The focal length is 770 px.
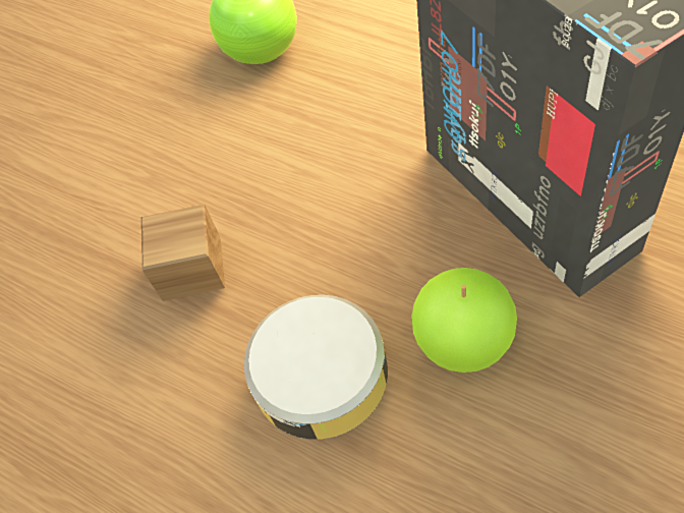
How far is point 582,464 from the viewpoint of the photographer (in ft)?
1.441

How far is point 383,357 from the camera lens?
1.507ft

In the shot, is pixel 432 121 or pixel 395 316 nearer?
pixel 395 316

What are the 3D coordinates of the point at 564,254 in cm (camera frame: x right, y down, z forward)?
(14.0, -0.1, 48.1)

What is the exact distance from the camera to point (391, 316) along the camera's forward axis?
0.509 m

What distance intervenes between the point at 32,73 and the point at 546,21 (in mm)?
490

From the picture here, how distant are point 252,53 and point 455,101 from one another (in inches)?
7.97

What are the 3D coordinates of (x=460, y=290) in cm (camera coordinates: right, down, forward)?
(6.9, 2.0, 44.5)

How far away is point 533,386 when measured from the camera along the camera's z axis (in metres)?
0.469

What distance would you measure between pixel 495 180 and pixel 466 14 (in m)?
0.122

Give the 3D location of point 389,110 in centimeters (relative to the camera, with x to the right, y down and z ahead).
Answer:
(3.7, -11.5, 60.9)

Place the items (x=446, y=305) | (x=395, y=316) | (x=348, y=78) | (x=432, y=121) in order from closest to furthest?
(x=446, y=305)
(x=395, y=316)
(x=432, y=121)
(x=348, y=78)

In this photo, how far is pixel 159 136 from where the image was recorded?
0.626 meters

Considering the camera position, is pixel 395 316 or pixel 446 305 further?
pixel 395 316

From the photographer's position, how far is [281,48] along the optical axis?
631mm

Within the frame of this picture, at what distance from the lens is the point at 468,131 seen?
1.648 feet

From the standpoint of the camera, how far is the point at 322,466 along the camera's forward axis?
0.461 meters

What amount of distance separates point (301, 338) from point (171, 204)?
18.0 centimetres

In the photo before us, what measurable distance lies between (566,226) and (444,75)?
0.404 feet

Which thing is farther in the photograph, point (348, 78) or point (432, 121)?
point (348, 78)

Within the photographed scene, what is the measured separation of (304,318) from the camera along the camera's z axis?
0.477 metres

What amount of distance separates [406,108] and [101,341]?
11.25 inches

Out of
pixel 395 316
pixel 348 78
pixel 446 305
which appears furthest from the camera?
pixel 348 78
